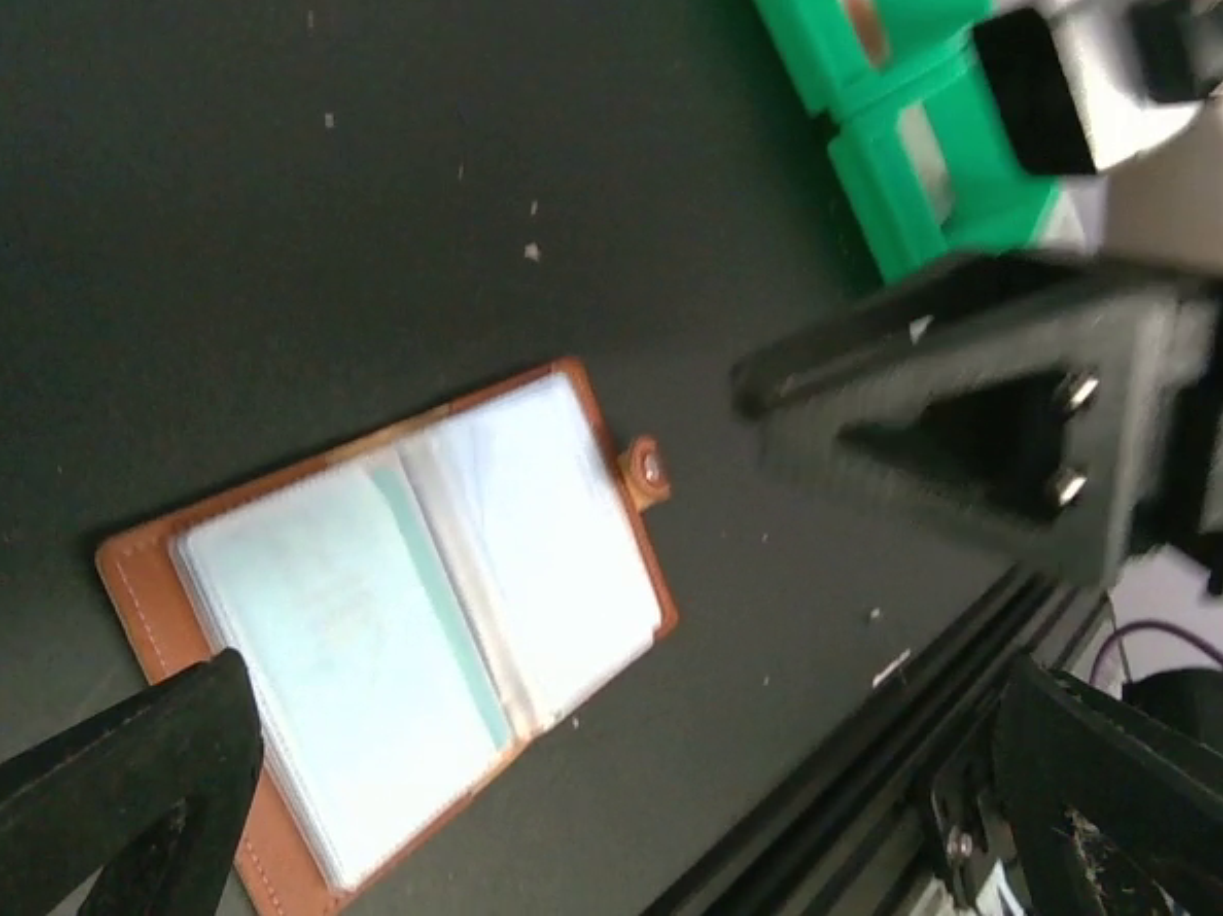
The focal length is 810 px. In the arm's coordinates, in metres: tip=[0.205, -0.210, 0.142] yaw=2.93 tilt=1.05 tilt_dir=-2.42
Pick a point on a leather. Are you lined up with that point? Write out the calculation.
Leather: at (276, 865)
Spot straight below the gripper: (208, 699)
Gap right in the image ≈ 0.020 m
Gap up in the image ≈ -0.037 m
Image right, in the arm's axes = (cos(yaw), sin(yaw)) = (cos(2.93), sin(2.93)) = (-0.978, 0.210)
Image up, in the arm's axes = (-sin(yaw), cos(yaw)) = (-0.210, -0.978)
Move = gap right × image right + gap up × image up = 0.020 × (-0.978, 0.210) + (-0.037) × (-0.210, -0.978) = (-0.012, 0.040) m
Target = tip + move = (0.205, -0.210) + (-0.012, 0.040) = (0.193, -0.170) m
Length of the move = √((-0.012)² + 0.040²) = 0.042 m
Lined up (within 0.02 m)? 0.042 ≥ 0.02, so no
